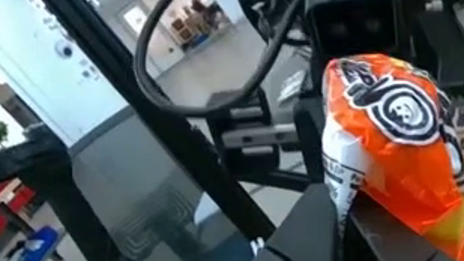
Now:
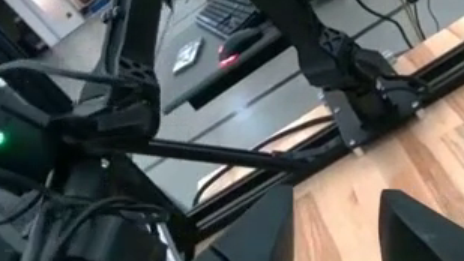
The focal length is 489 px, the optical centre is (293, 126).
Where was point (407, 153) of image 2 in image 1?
out of view
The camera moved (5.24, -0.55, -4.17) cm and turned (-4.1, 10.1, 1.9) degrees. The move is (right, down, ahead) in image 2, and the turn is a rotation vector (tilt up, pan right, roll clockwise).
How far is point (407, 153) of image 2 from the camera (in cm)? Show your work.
In image 1: out of view, so can't triangulate
Depth by eye ≈ 67.6 cm
